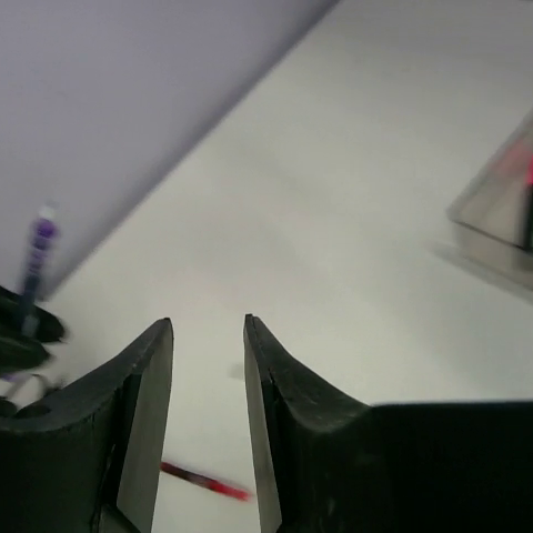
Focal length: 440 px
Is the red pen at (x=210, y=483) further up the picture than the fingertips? no
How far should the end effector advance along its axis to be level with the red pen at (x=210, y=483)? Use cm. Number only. 2.6
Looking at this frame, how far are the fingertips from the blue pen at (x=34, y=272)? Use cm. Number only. 9.6
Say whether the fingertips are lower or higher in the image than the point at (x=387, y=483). higher
